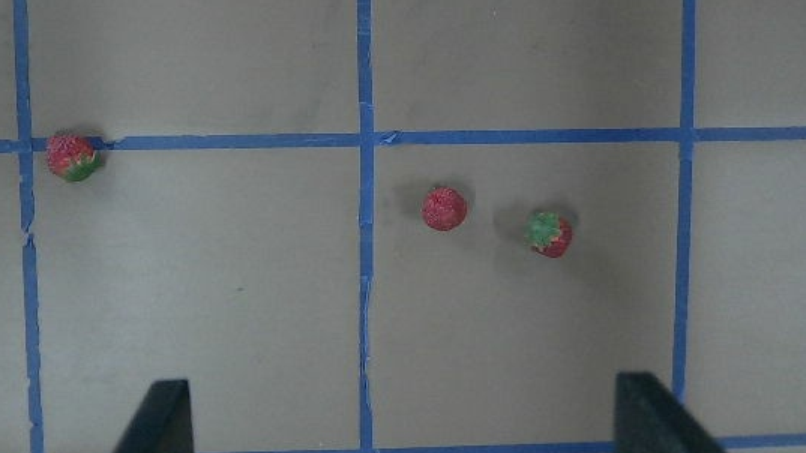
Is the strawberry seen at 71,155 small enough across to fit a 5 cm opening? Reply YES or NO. YES
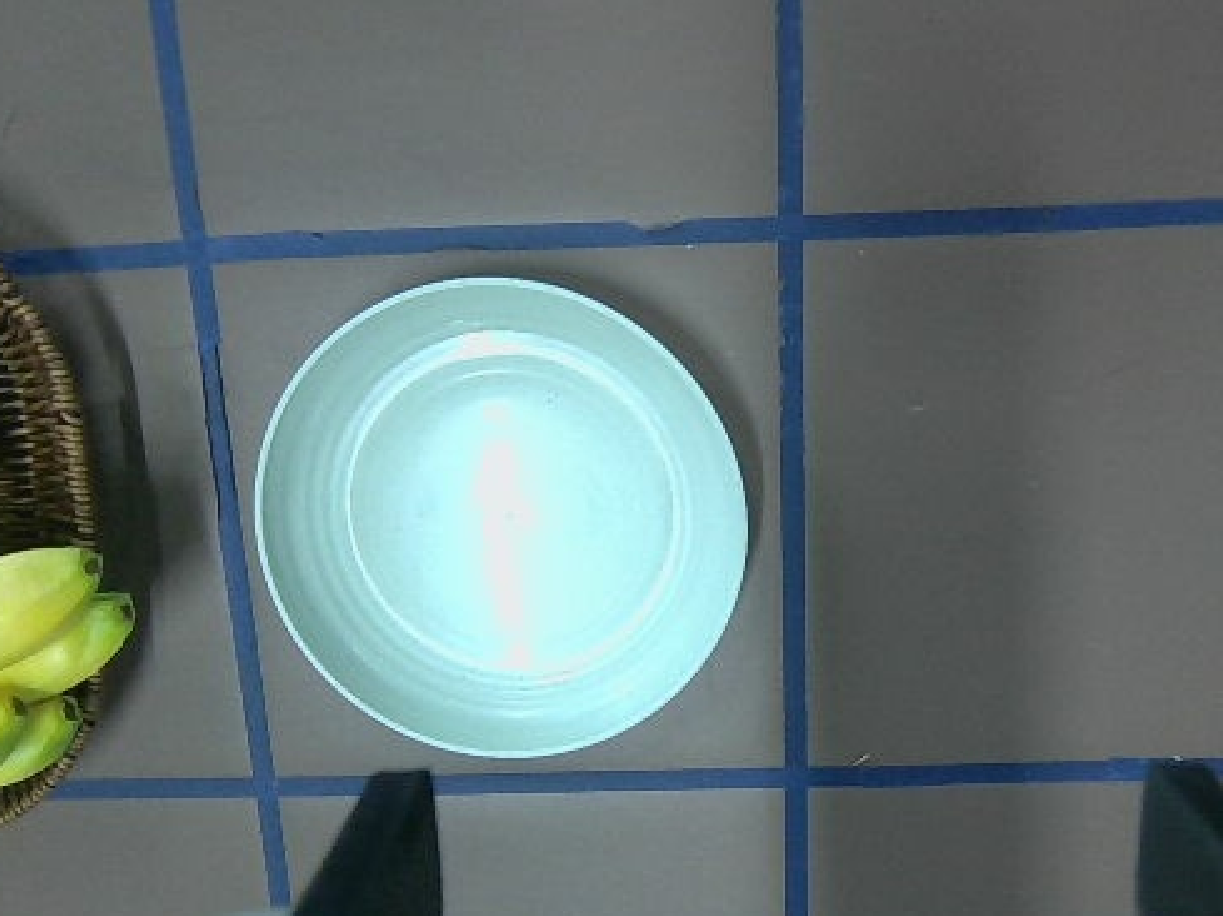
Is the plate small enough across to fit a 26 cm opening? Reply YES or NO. YES
